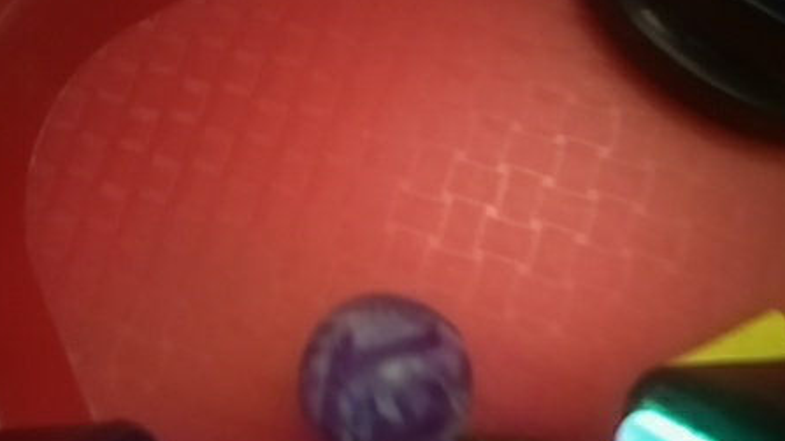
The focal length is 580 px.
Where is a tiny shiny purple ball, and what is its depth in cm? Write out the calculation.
Pixel: (385, 382)
Endpoints: (301, 383), (471, 383)
Apparent span = 471 - 301 = 170 px
Physical span ~ 2.7 cm
Depth = focal length * physical span / apparent span = 580 * 2.7 / 170 = 9.2 cm
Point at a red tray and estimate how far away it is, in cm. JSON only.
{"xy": [302, 71], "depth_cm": 11.9}
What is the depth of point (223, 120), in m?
0.118
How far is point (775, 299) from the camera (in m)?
0.105
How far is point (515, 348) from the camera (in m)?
0.107
